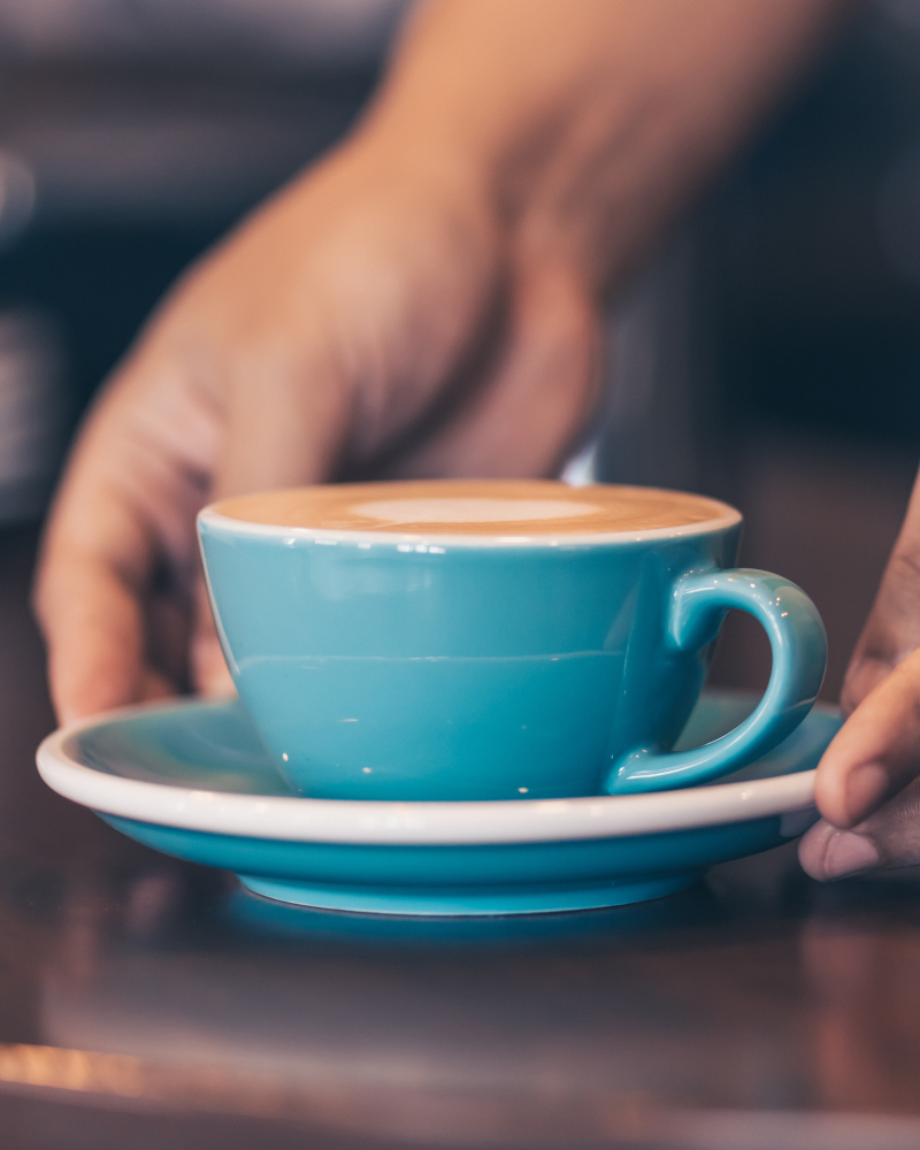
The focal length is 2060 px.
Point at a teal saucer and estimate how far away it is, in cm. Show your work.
Position in the image: (423, 846)
Edge pixels: (44, 777), (803, 829)
Apparent size = √((803 - 44)² + (829 - 777)²) = 761 px
Actual size ≈ 13.0 cm
Distance from the camera = focal length · actual size / apparent size = 2060 · 13.0 / 761 = 35.2 cm
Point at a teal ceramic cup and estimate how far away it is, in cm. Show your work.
Position in the image: (497, 654)
Edge pixels: (221, 641), (823, 664)
Apparent size = √((823 - 221)² + (664 - 641)²) = 602 px
Actual size ≈ 11.0 cm
Distance from the camera = focal length · actual size / apparent size = 2060 · 11.0 / 602 = 37.6 cm
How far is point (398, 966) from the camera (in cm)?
33.6
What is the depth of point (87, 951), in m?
0.345
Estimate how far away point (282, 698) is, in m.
0.391
